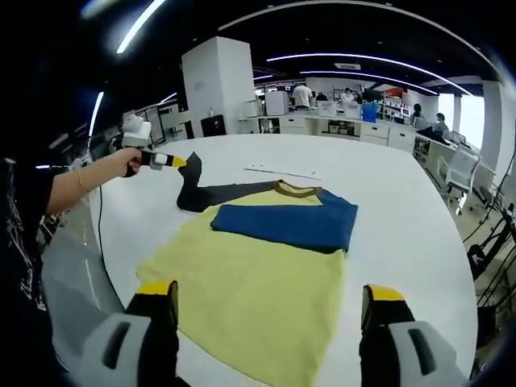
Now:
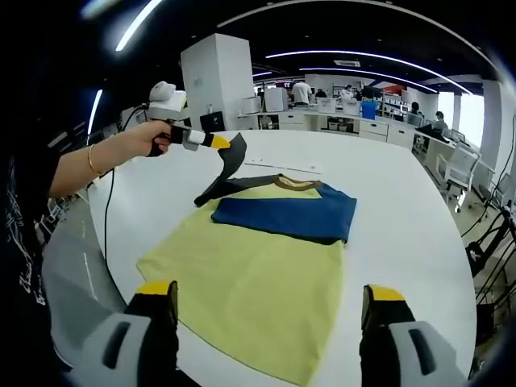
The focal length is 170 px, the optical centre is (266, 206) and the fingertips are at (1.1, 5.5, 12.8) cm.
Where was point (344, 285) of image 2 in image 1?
[344, 295]
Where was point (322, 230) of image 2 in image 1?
[323, 239]
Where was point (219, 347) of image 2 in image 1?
[217, 356]
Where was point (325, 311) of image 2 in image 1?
[324, 322]
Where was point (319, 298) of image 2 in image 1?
[318, 310]
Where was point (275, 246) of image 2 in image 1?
[275, 255]
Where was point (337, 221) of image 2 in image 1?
[338, 229]
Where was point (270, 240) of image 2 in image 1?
[270, 249]
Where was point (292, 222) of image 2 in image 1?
[292, 230]
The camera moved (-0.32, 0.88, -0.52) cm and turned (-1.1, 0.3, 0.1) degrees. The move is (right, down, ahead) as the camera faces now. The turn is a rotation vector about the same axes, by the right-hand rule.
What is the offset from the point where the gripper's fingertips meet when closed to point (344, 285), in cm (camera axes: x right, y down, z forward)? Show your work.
Match in image 1: (344, 295)
Lens distortion: too large to triangulate
Estimated depth ≈ 21.4 cm
Right of the camera ≈ 11.5 cm
Down from the camera ≈ 11.6 cm
From the fingertips = (right, down, depth) - fingertips = (11.5, 11.6, 21.4) - (1.1, 5.5, 12.8) = (10.4, 6.1, 8.6) cm
Between the fingers? no
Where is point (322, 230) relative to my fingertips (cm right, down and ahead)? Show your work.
Match in image 1: (323, 239)
Lens distortion: small
With the camera's turn undone = (323, 239) rotated by (1.1, -0.3, -0.1) degrees = (322, 235)
Shift in y = 235 - 230 = 5 px, too small to triangulate
Estimated depth ≈ 29.9 cm
Right of the camera ≈ 10.3 cm
Down from the camera ≈ 4.5 cm
From the fingertips = (right, down, depth) - fingertips = (10.3, 4.5, 29.9) - (1.1, 5.5, 12.8) = (9.2, -1.0, 17.1) cm
Between the fingers? no
